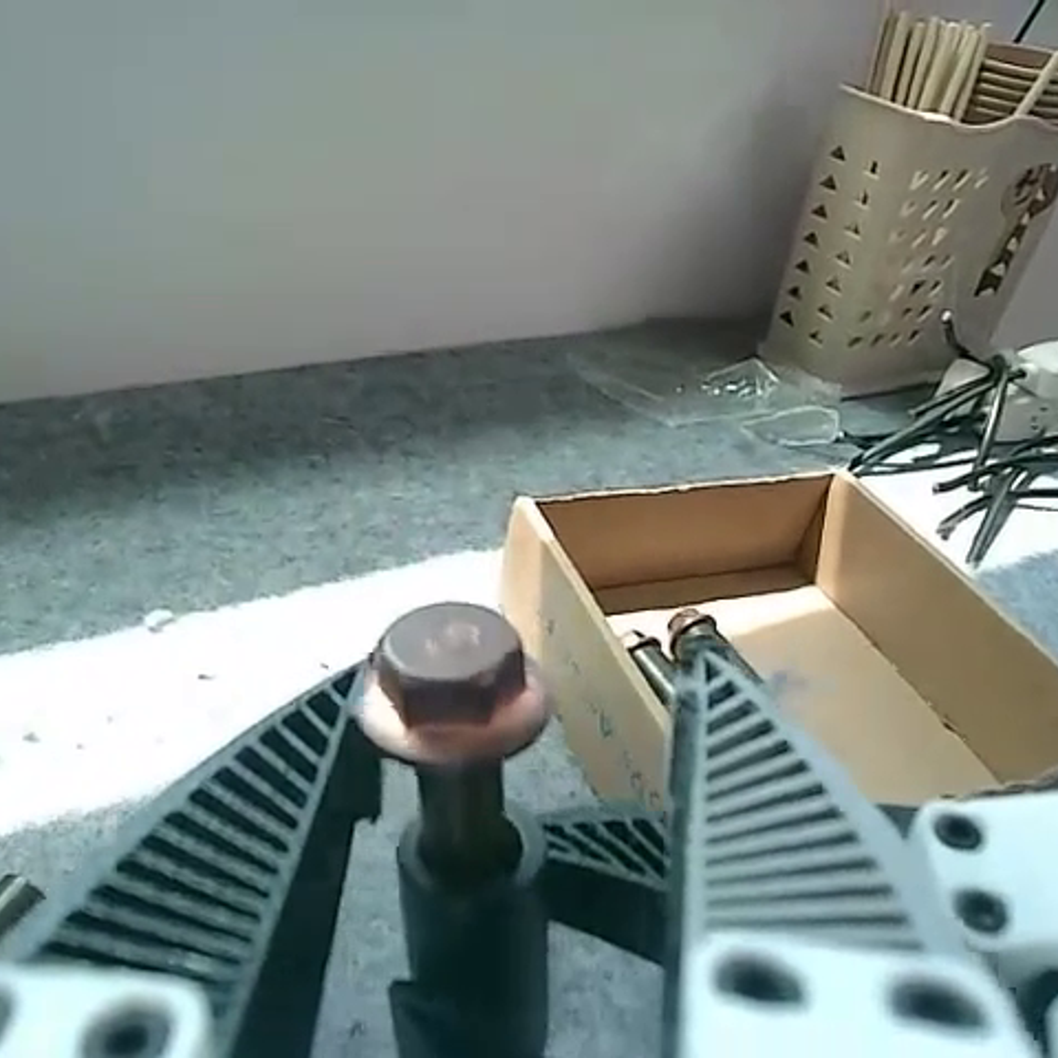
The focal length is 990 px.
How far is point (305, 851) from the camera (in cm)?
9.7
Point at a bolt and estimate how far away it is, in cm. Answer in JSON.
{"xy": [455, 673], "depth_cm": 10.5}
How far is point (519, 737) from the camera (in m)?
0.107
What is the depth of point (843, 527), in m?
0.414
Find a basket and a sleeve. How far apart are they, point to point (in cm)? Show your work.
Basket: at (931, 210), depth ≈ 53.1 cm
Sleeve: at (468, 937), depth ≈ 11.8 cm
Offset across the image ≈ 33.9 cm
Depth offset = 53.1 - 11.8 = 41.3 cm
Straight-line distance = √(offset across the image² + depth offset²) = √(33.9² + 41.3²) = 53.4 cm
